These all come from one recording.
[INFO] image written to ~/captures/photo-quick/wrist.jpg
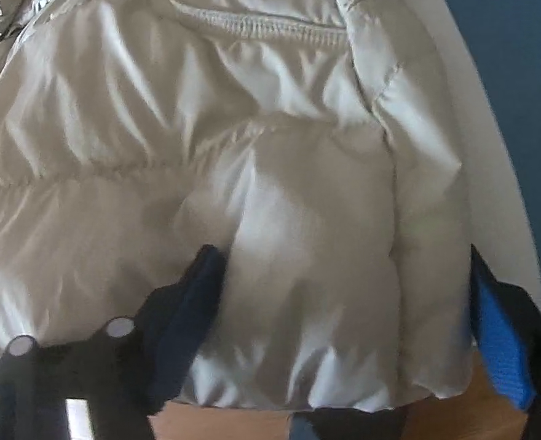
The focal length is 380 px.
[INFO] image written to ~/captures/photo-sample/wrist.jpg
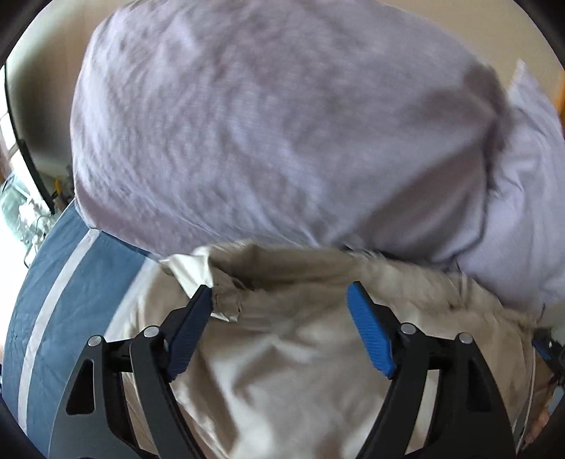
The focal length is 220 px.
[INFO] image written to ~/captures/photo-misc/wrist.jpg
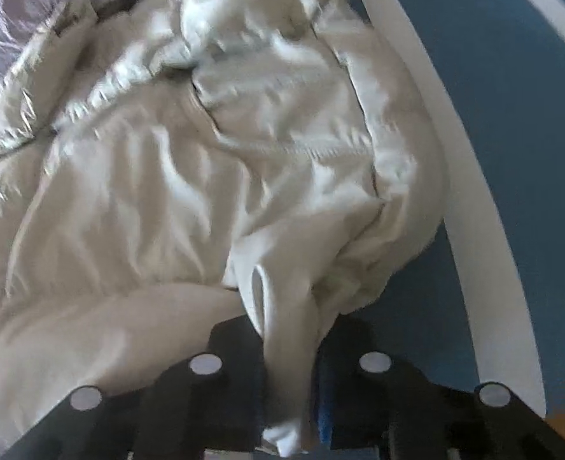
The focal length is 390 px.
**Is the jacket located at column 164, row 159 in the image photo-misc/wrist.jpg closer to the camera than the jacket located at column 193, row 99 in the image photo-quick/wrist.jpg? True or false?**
false

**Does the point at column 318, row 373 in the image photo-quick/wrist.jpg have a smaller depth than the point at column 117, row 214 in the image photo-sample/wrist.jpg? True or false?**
true

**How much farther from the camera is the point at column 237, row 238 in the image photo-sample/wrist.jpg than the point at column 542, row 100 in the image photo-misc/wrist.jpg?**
8.6cm

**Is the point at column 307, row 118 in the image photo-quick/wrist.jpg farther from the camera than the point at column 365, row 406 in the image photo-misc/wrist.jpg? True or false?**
true

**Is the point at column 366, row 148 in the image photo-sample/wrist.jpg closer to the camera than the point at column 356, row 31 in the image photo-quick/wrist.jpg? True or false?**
false

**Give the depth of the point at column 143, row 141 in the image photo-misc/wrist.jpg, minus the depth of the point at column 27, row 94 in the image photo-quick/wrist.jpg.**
4.9cm

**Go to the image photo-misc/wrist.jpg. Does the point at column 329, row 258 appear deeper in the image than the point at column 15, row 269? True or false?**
false

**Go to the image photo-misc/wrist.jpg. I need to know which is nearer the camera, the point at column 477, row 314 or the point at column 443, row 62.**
the point at column 477, row 314

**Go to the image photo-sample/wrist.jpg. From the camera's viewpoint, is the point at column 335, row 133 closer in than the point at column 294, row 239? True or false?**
true

